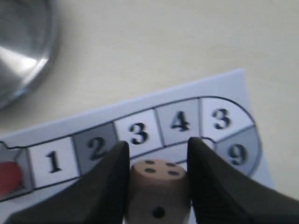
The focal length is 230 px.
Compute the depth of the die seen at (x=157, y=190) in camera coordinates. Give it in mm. The camera is 94mm from the die seen at (x=157, y=190).
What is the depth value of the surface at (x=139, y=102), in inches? Somewhere near 10.0in.
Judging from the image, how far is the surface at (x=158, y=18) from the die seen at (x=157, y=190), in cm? Best guess: 21.6cm.
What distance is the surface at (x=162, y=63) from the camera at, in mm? 258mm.
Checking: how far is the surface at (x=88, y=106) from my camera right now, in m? Somewhere near 0.253m.
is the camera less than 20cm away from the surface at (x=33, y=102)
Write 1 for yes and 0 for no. 0
